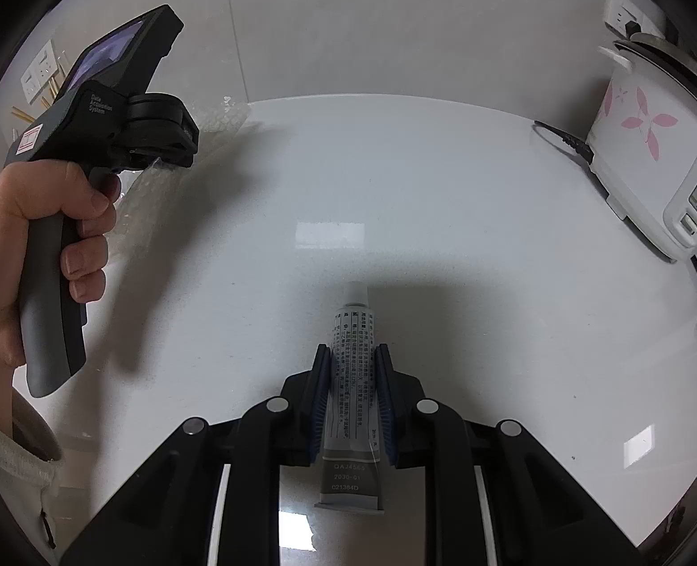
Input: Say which is nearer to the lens: point (405, 350) or point (459, 480).
Output: point (459, 480)
Input: Hey, which is nearer the camera, point (183, 230) or point (231, 293)?
Output: point (231, 293)
Input: Estimate how far point (554, 300) lies from point (459, 480) in the physical scene.
Output: 157mm
Input: From where this photo was taken, how far away is point (554, 300)?
Output: 147mm
Input: If you measured straight from point (179, 166) to point (405, 350) with a ruler, what would you get?
Output: 232mm
Input: Please tell me whether point (315, 145) or point (179, 166) is farther from the camera.
Output: point (315, 145)
